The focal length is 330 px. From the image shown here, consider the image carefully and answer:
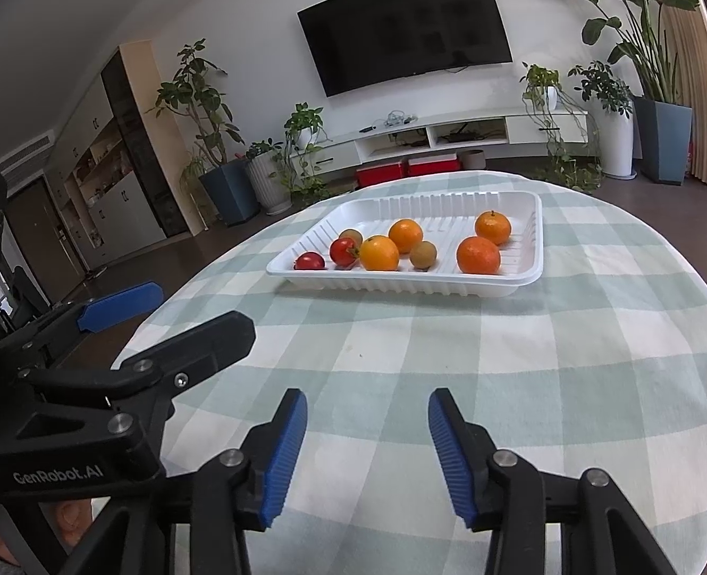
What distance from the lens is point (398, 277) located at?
0.844ft

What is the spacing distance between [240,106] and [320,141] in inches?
31.31

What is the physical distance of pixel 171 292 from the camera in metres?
1.908

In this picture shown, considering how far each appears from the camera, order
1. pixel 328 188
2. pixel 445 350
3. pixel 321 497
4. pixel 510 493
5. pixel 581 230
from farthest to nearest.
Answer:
pixel 328 188
pixel 581 230
pixel 445 350
pixel 321 497
pixel 510 493

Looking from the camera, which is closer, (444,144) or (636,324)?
(636,324)

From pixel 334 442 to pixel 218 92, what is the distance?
9.729 feet

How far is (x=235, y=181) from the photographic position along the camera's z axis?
93.99 inches

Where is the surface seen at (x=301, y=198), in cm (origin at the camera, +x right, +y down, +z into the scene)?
(-39.7, -67.9, 239.3)

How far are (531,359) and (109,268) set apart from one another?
5.035m

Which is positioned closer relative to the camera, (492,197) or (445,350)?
(445,350)

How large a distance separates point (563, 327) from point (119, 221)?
14.664ft

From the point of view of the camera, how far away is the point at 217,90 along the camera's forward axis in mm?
2250

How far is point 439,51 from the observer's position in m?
1.680

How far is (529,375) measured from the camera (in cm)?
17.1

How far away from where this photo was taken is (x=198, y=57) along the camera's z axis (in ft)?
6.744

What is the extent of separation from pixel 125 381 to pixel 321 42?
8.178 ft

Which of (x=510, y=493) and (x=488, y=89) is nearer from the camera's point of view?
(x=510, y=493)

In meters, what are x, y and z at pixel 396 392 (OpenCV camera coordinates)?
(0.027, 0.066, 0.196)

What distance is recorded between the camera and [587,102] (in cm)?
144.4

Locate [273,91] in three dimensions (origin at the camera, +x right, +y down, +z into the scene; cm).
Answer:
(-63.0, -153.6, 217.0)

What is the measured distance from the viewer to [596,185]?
4.455 ft

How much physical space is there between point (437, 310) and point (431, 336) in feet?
0.095

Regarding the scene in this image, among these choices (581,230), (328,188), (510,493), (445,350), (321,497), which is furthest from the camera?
(328,188)
